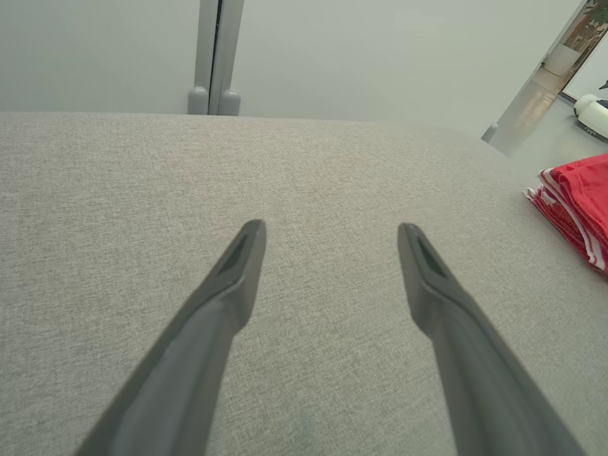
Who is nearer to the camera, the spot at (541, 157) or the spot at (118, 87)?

the spot at (118, 87)

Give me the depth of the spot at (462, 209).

about 36.9 centimeters

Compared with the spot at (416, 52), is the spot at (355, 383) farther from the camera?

no

